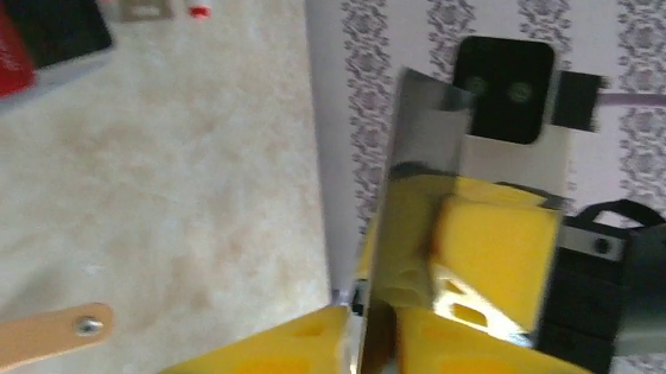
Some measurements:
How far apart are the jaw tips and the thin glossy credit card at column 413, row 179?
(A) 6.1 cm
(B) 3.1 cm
B
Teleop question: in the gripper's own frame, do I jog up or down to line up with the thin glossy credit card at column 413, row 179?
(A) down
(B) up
B
